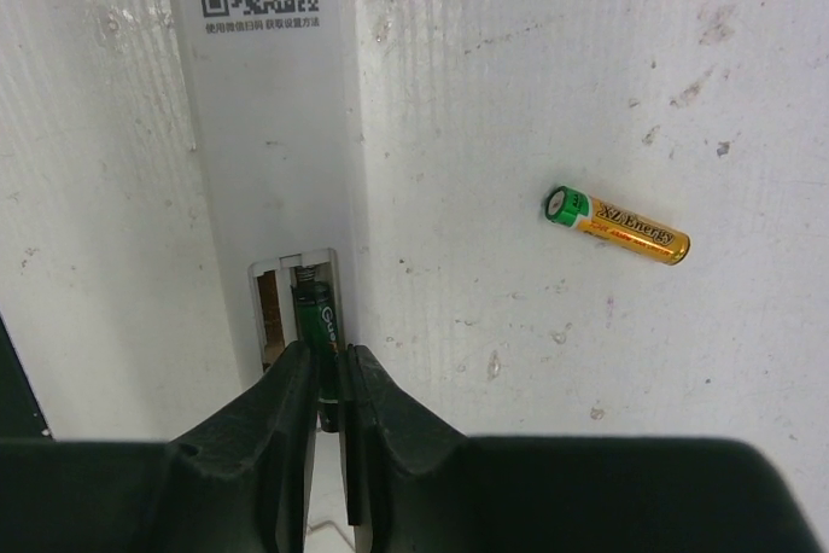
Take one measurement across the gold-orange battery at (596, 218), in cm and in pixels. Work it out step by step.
Actual size ≈ 4.4 cm
Edge pixels: (547, 200), (686, 251)
Size in pixels = √((686 − 547)² + (251 − 200)²) = 148 px
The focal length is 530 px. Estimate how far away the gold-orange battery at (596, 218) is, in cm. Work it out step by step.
Distance = focal length × actual size ÷ size in pixels = 530 × 4.4 ÷ 148 = 15.8 cm
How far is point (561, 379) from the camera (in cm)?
17.9
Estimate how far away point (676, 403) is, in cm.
18.5
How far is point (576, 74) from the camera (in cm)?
14.0
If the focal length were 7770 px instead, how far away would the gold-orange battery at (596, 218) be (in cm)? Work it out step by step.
Distance = focal length × actual size ÷ size in pixels = 7770 × 4.4 ÷ 148 = 231.0 cm
